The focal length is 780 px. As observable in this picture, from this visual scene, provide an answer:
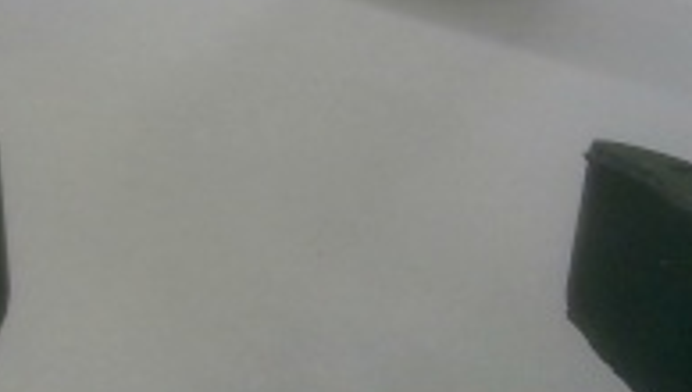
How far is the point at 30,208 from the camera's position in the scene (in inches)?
8.39

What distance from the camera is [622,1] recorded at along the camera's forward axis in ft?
0.88

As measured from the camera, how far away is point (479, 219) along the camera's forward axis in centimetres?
20.6

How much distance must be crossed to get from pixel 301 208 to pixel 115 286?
53 mm

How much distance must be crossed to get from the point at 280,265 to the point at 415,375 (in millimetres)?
43

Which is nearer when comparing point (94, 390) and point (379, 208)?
point (94, 390)

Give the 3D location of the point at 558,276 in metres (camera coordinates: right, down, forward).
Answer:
(0.048, 0.018, 0.193)

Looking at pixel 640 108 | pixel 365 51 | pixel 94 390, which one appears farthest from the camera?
pixel 365 51

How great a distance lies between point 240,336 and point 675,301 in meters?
0.11

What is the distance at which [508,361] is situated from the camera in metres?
0.18

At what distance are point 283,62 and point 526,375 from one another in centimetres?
12.9

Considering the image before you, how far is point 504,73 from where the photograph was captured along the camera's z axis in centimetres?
24.7

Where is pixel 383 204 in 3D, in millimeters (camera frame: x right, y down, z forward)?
(9, 2, 210)

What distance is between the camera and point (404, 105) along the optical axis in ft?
0.78

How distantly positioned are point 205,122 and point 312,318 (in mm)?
80

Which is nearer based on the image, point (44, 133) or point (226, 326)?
point (226, 326)

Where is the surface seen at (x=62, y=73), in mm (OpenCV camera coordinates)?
(-99, -43, 258)

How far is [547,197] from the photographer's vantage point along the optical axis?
211 millimetres

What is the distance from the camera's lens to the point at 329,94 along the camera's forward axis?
24.3 cm

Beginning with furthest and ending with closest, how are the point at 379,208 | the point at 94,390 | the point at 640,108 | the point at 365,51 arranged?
the point at 365,51, the point at 640,108, the point at 379,208, the point at 94,390

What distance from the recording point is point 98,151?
229 millimetres

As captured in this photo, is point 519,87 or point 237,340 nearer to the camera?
point 237,340

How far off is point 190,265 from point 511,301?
0.08m
